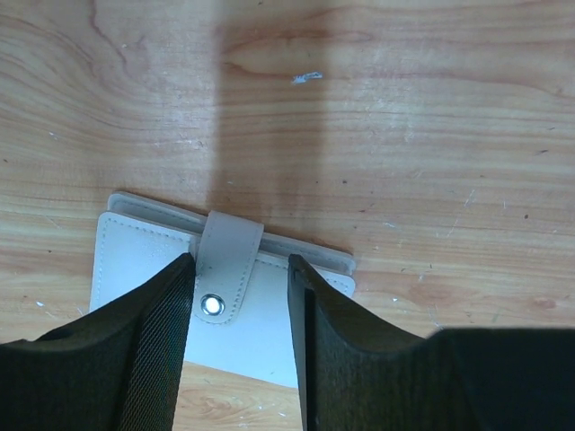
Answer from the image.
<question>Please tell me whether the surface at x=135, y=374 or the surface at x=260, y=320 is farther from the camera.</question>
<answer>The surface at x=260, y=320</answer>
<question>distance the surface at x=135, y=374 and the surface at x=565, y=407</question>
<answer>3 in</answer>
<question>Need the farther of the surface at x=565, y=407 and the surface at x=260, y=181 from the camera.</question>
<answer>The surface at x=260, y=181</answer>
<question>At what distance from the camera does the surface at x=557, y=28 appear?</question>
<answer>5 in</answer>
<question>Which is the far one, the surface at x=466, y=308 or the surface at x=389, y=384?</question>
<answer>The surface at x=466, y=308</answer>
